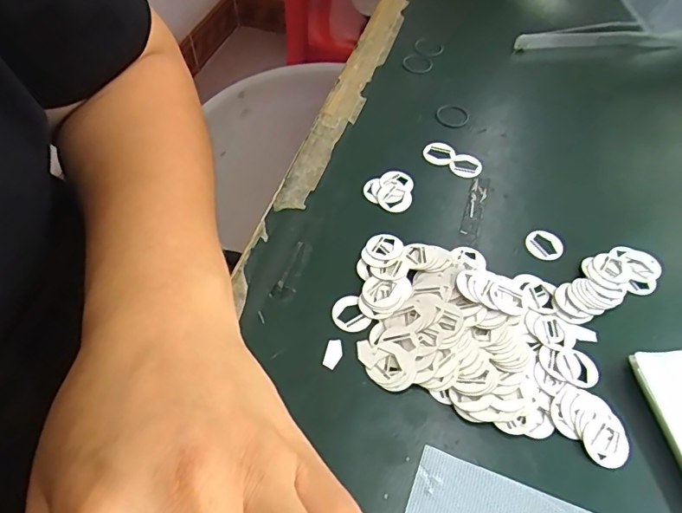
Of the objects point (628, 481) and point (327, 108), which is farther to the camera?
point (327, 108)

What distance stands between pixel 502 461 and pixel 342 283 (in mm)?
101

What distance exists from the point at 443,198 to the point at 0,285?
0.210 metres

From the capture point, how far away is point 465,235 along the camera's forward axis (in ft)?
0.827

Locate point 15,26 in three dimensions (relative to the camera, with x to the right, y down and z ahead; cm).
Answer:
(-13.3, -9.4, 20.1)

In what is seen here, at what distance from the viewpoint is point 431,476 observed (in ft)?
0.606

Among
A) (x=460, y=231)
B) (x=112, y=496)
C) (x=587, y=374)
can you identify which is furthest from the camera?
(x=460, y=231)

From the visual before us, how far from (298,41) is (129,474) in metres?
0.851

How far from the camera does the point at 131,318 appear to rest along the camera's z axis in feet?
0.561

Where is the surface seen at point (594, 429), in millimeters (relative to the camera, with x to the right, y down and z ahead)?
(100, 68, 194)

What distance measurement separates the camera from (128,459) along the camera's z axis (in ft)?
0.414

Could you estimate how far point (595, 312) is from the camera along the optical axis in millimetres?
226

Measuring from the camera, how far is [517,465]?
187mm

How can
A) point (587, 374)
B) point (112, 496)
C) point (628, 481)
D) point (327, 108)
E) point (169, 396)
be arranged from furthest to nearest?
point (327, 108) → point (587, 374) → point (628, 481) → point (169, 396) → point (112, 496)

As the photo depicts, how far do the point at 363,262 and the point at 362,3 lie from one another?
0.781 m

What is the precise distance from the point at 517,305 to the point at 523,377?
0.033 metres

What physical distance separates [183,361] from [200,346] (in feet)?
0.036

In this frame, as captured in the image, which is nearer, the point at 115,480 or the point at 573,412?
the point at 115,480

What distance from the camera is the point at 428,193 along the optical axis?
268mm

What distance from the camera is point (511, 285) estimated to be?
230mm

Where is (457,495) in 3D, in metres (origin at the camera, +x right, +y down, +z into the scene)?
(0.043, 0.088, 0.182)

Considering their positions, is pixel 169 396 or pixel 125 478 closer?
pixel 125 478

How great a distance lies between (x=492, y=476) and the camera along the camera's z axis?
0.186 m
